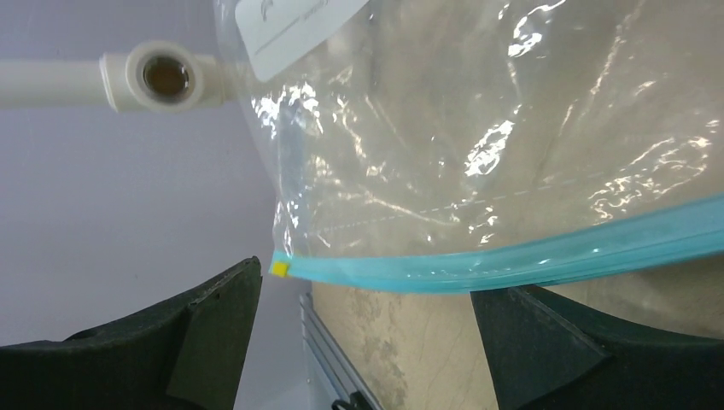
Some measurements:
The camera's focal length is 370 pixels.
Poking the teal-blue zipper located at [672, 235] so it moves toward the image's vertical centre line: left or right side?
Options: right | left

right

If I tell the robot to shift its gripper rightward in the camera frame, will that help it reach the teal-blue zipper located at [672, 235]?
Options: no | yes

yes

